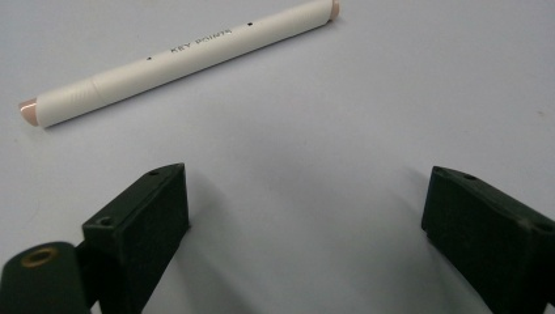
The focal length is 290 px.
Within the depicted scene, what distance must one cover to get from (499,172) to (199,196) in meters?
0.117

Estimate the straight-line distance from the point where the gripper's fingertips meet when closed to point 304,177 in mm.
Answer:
3

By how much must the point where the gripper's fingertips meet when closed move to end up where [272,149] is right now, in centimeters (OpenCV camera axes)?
(-1.0, -0.9, 0.3)

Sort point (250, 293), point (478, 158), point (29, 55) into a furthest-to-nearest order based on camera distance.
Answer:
point (29, 55) > point (478, 158) > point (250, 293)

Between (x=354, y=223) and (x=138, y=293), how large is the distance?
7.1cm

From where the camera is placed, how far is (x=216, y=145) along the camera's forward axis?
116mm

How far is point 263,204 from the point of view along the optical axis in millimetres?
105

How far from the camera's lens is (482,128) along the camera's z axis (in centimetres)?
12.1

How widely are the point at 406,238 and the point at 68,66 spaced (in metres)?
0.166

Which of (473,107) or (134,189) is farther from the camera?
(473,107)

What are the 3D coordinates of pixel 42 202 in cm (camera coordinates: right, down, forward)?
(-8.6, 1.7, 10.4)

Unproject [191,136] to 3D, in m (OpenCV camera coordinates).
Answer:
(-0.035, -0.008, 0.118)

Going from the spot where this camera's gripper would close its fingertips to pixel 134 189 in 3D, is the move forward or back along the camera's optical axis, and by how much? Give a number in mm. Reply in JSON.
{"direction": "back", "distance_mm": 42}

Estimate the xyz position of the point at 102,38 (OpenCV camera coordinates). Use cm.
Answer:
(-8.9, -6.0, 14.4)

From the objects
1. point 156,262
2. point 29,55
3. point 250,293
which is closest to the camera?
point 156,262

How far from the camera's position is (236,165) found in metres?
0.112

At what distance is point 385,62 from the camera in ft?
0.453

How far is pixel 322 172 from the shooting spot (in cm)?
11.1

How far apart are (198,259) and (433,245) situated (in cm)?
8.1

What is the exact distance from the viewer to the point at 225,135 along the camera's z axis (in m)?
0.118

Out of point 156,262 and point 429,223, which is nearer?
point 156,262

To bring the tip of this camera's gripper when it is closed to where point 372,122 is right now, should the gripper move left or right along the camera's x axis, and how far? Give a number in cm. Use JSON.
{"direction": "right", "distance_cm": 3.2}

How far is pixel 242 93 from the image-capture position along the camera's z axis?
128mm

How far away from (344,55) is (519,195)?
93mm

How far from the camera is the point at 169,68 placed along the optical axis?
12.4 cm

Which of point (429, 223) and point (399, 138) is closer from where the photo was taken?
point (429, 223)

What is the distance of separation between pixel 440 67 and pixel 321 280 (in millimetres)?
115
